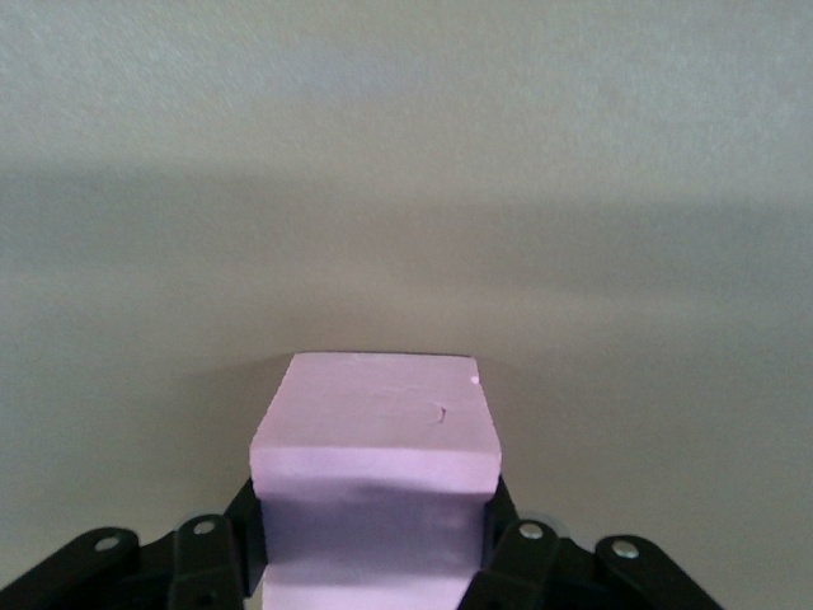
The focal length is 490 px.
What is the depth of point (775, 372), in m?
0.177
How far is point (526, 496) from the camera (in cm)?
19.3
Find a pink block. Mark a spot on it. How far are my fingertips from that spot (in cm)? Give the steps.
Where the fingertips would meet: at (379, 496), depth ≈ 16.4 cm
Pink block: at (376, 445), depth ≈ 12.5 cm
Forward = object depth − fingertip depth = 12.5 − 16.4 = -3.9 cm
Right of the fingertips ≈ 0.2 cm
Down from the fingertips ≈ -2.8 cm
Straight-line distance = √(forward² + right² + down²) = √((-3.9)² + 0.2² + (-2.8)²) = 4.8 cm
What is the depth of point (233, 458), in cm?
18.7
